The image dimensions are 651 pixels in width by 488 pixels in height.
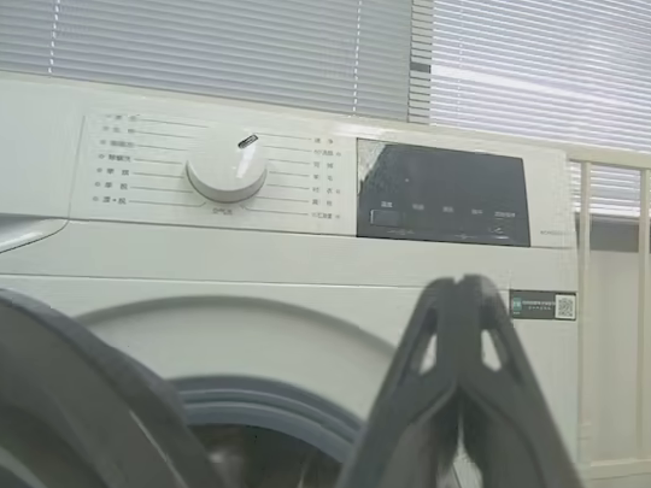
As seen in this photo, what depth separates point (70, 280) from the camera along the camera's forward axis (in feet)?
1.423

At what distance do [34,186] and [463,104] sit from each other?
3.326 feet

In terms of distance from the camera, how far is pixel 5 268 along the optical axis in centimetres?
43.0

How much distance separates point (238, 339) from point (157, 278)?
69 millimetres

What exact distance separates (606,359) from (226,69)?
109.4cm

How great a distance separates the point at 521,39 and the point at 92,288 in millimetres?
1152

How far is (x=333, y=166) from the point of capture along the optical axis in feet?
1.526

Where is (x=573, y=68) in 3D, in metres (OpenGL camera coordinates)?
(0.576, 0.414, -1.301)

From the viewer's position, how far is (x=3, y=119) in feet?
1.447

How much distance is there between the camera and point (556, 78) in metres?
1.298

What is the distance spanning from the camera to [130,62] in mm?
1230

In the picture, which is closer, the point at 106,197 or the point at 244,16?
the point at 106,197

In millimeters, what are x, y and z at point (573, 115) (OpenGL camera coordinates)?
(574, 299, -1304)

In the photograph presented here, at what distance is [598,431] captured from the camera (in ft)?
4.525

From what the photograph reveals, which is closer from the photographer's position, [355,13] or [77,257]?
[77,257]

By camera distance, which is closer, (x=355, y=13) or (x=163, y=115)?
(x=163, y=115)

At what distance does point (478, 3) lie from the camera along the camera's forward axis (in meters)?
1.279

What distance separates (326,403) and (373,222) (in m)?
0.137

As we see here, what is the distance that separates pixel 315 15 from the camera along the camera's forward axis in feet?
4.109

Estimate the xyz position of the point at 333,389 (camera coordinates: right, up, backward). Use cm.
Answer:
(0.8, -10.8, -46.3)

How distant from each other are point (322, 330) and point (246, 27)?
37.16 inches
